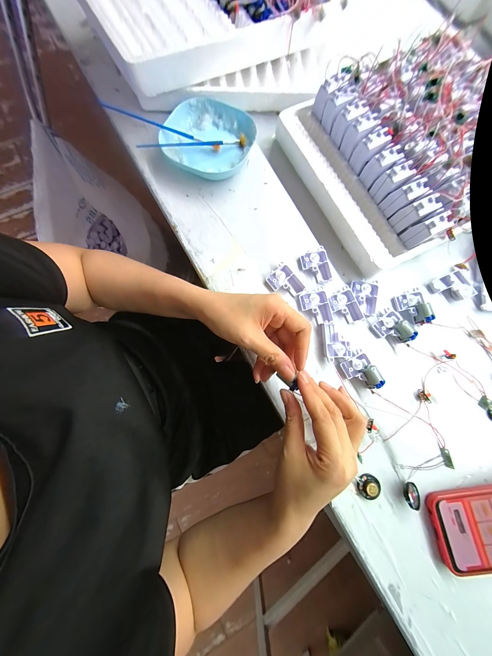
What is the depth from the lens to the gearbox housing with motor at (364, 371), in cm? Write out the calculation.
Edges: (351, 357), (378, 389)
Physical size parallel to the image plane ~ 5.3 cm
Size in the image = sqrt((378 - 351)**2 + (389 - 357)**2) = 42 px
Focal length ~ 210 px
Distance from the camera = focal length * physical size / size in the image = 210 * 5.3 / 42 = 26.5 cm
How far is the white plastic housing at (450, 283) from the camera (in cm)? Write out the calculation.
Edges: (429, 292), (465, 274)
Physical size parallel to the image plane ~ 5.8 cm
Size in the image = sqrt((465 - 429)**2 + (292 - 274)**2) = 40 px
Distance from the camera = focal length * physical size / size in the image = 210 * 5.8 / 40 = 30.4 cm
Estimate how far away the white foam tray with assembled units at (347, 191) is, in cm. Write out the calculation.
Edges: (284, 109), (388, 268)
Physical size parallel to the image plane ~ 26.9 cm
Size in the image = sqrt((388 - 284)**2 + (268 - 109)**2) = 190 px
Distance from the camera = focal length * physical size / size in the image = 210 * 26.9 / 190 = 29.7 cm
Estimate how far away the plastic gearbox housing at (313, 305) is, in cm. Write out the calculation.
Edges: (311, 291), (320, 325)
Physical size parallel to the image plane ~ 4.8 cm
Size in the image = sqrt((320 - 311)**2 + (325 - 291)**2) = 35 px
Distance from the camera = focal length * physical size / size in the image = 210 * 4.8 / 35 = 28.8 cm
